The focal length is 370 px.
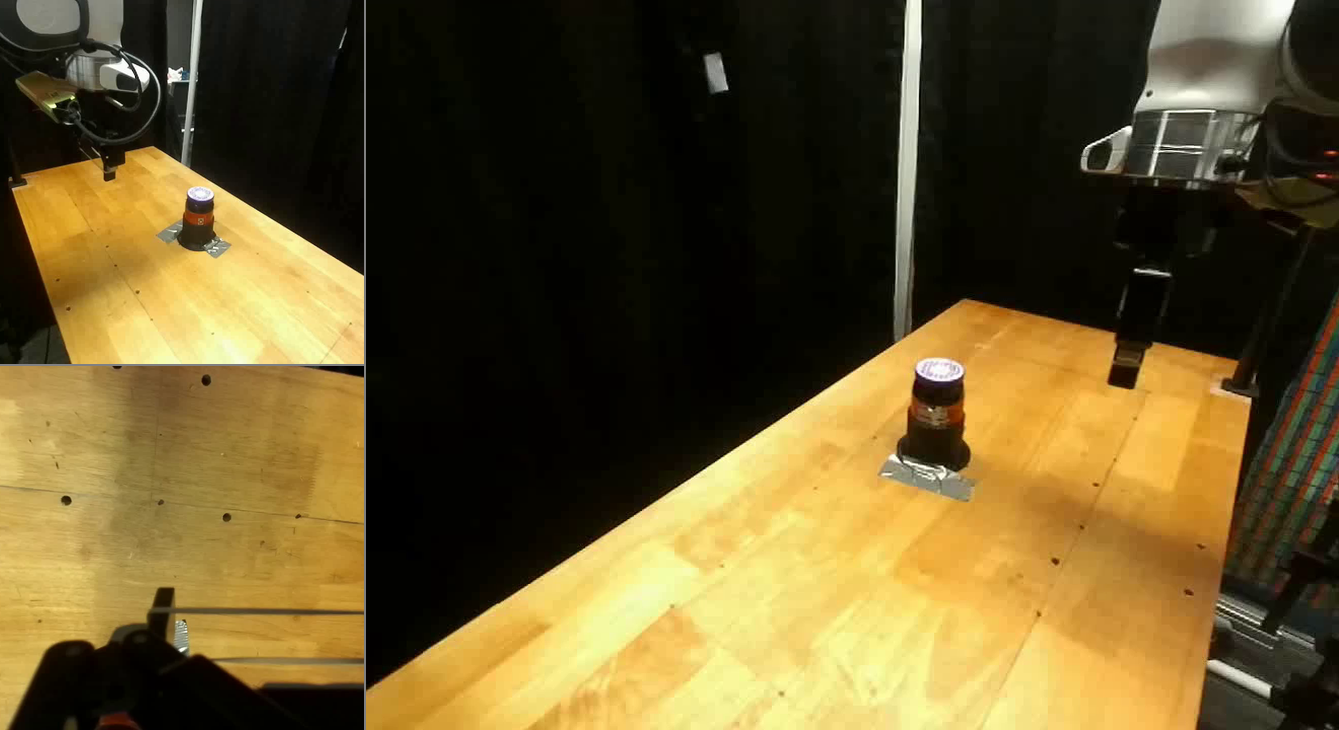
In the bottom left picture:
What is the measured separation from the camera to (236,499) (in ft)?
1.23

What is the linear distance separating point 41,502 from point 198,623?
0.21 metres

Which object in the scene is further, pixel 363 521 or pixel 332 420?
pixel 363 521

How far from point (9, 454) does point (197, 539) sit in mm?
190

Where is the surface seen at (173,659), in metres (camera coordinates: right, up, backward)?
(-0.002, -0.030, -0.100)

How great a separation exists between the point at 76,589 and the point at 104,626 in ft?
0.17

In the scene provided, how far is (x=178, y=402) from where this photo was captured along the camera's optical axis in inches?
13.32

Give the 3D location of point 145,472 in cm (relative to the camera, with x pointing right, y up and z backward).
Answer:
(-3.5, 7.3, -35.8)

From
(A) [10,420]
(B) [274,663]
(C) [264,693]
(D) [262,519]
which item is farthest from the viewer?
(B) [274,663]

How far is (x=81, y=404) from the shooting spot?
0.33 metres

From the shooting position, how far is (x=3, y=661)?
0.42 metres

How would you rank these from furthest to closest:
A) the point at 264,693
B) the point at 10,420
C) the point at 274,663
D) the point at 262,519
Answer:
1. the point at 274,663
2. the point at 262,519
3. the point at 10,420
4. the point at 264,693

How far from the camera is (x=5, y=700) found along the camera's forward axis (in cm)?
43.4

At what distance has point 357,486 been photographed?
14.95 inches

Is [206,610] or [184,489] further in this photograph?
[206,610]

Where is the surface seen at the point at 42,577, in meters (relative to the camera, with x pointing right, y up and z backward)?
(-0.141, -0.031, -0.387)

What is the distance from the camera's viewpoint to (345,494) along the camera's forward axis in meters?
0.38

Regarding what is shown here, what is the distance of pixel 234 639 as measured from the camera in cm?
43.4

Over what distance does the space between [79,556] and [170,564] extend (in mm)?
92

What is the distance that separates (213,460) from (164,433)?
0.05m

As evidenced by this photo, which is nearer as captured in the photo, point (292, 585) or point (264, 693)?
point (264, 693)

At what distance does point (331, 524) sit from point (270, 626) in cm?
13.8

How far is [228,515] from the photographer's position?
381mm
